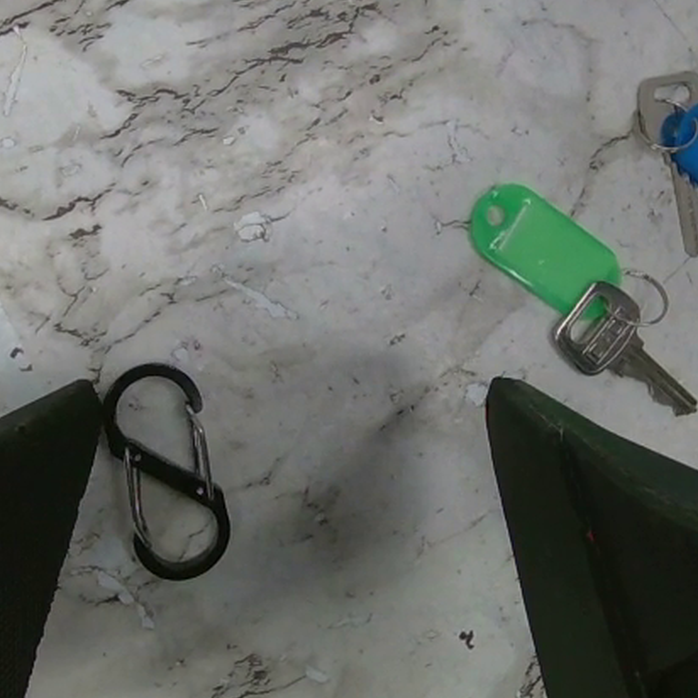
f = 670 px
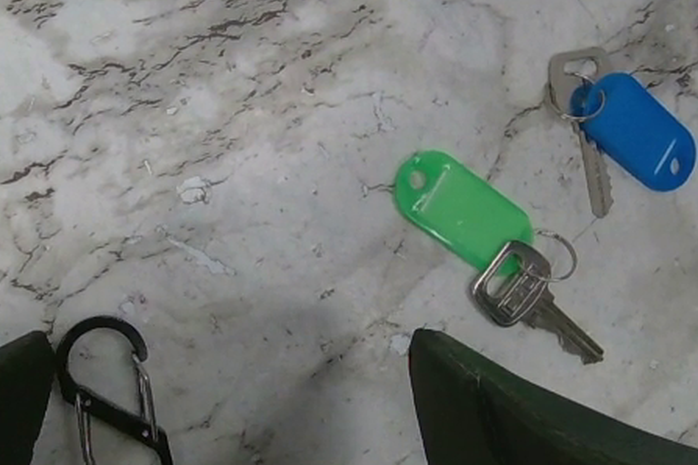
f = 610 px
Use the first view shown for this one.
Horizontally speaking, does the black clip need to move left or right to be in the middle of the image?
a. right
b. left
a. right
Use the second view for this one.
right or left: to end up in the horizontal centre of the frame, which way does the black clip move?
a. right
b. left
a. right
